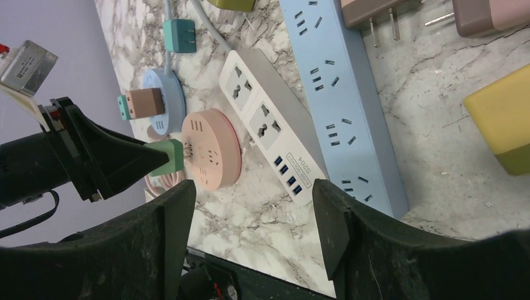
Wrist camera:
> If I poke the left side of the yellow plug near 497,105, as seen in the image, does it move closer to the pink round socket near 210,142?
no
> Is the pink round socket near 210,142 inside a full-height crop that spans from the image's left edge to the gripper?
yes
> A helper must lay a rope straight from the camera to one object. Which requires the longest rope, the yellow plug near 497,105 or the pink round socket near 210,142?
the pink round socket
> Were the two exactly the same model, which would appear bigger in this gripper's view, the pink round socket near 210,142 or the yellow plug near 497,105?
the yellow plug
